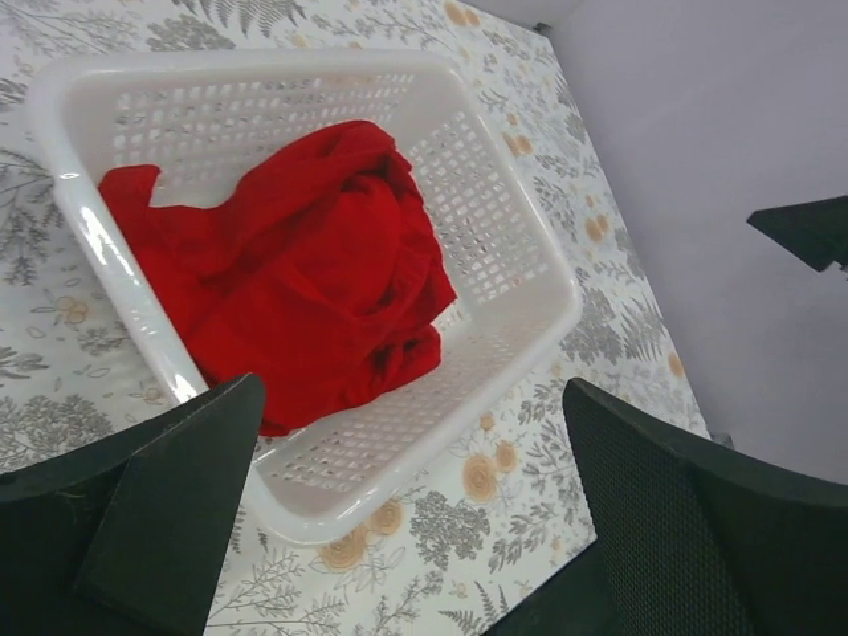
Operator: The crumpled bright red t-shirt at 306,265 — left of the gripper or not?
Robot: Yes
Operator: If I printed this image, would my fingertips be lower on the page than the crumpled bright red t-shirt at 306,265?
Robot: Yes
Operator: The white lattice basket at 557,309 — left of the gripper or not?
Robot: No
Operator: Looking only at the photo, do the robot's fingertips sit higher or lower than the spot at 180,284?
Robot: Lower
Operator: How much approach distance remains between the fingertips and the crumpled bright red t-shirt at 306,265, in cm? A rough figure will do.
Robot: ~16 centimeters
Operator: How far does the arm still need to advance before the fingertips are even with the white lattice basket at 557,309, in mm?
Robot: ~215 millimeters
